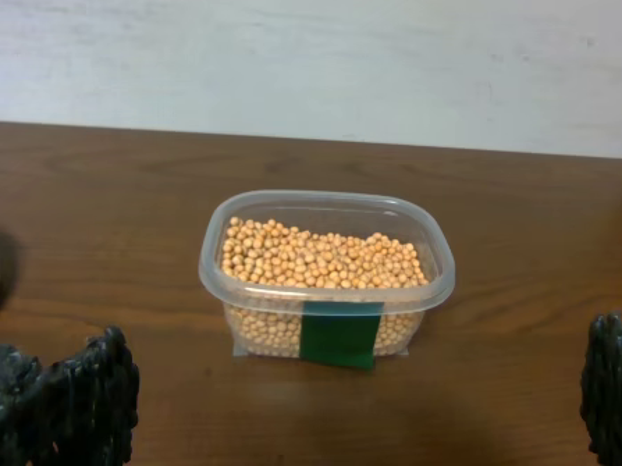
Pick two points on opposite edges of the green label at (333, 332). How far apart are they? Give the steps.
True size ~ 4.6 cm
Edge pixels: (303, 330), (376, 336)
Size in the image = sqrt((376 - 303)**2 + (336 - 330)**2) = 73 px
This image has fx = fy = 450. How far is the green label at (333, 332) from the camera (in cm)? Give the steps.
Distance from the camera = focal length * true size / size in the image = 450 * 4.6 / 73 = 28.4 cm
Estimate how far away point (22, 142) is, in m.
0.528
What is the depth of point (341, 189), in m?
0.509
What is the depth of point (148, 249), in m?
0.384
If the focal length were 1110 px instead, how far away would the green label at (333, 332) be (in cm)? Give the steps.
Distance from the camera = focal length * true size / size in the image = 1110 * 4.6 / 73 = 69.9 cm
